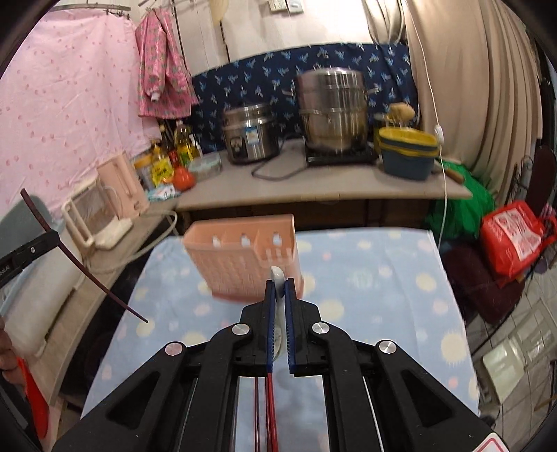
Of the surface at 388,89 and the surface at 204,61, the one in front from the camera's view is the surface at 388,89.
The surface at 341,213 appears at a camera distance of 0.785 m.
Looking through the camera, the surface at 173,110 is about 0.962 m away.
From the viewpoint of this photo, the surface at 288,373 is 0.273 m away.
